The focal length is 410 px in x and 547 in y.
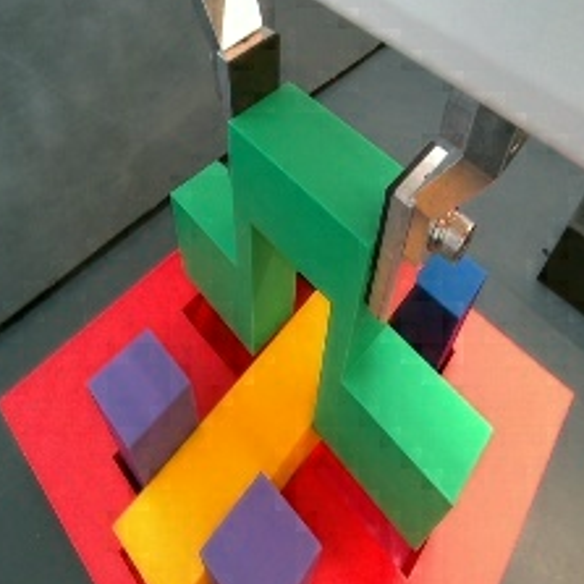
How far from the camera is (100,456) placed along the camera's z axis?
0.667ft

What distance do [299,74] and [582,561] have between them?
40.2 cm

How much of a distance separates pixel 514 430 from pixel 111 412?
8.05 inches

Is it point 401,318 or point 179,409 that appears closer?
point 179,409

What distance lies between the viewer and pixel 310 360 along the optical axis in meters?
0.206

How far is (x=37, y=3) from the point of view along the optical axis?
0.307 metres

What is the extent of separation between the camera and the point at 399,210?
0.109 m

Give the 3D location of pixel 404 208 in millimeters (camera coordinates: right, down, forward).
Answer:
(29, -16, 107)

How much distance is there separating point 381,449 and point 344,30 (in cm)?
43.2

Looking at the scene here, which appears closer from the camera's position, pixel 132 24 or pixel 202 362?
pixel 202 362

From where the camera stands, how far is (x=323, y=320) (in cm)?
21.8

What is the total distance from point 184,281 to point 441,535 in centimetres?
18.1

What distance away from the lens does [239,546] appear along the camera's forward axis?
0.136 m

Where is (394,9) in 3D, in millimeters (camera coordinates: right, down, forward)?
(18, -37, 71)

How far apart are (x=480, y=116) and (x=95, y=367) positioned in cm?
21.4

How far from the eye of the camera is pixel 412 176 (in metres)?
0.110

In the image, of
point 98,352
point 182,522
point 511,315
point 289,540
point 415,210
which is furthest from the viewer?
point 511,315

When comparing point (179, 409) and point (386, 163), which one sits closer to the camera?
point (386, 163)

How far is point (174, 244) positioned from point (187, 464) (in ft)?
0.667

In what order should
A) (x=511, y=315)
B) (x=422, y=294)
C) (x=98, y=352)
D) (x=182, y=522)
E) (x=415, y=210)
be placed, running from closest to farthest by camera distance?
(x=415, y=210) < (x=182, y=522) < (x=422, y=294) < (x=98, y=352) < (x=511, y=315)

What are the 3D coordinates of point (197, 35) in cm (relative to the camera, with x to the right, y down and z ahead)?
(-8.8, -17.9, 38.2)

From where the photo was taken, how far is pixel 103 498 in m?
0.193

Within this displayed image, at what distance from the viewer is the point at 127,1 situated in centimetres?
34.5
